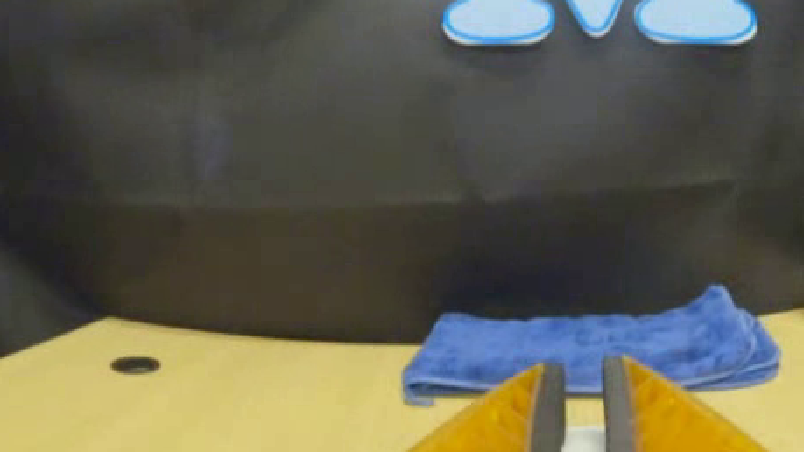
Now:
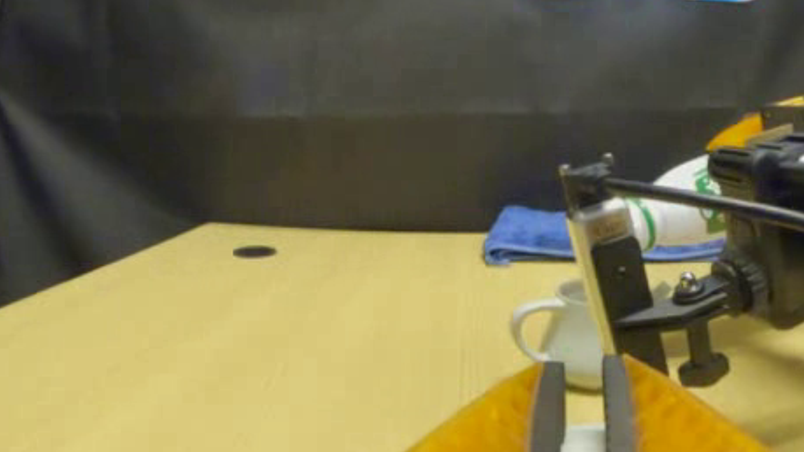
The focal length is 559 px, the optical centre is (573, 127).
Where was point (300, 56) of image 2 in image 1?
[179, 129]
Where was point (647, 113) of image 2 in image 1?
[616, 193]
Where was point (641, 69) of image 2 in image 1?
[606, 137]
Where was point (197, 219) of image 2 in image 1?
[94, 312]
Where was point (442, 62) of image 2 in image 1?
[345, 135]
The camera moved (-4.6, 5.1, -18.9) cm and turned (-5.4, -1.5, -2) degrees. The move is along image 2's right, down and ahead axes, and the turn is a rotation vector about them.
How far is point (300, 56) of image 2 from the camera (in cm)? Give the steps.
Match in image 1: (179, 129)
Lens distortion: too large to triangulate
Depth ≈ 72.4 cm
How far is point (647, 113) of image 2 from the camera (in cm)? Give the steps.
Match in image 1: (616, 193)
Lens distortion: too large to triangulate
Depth ≈ 81.3 cm
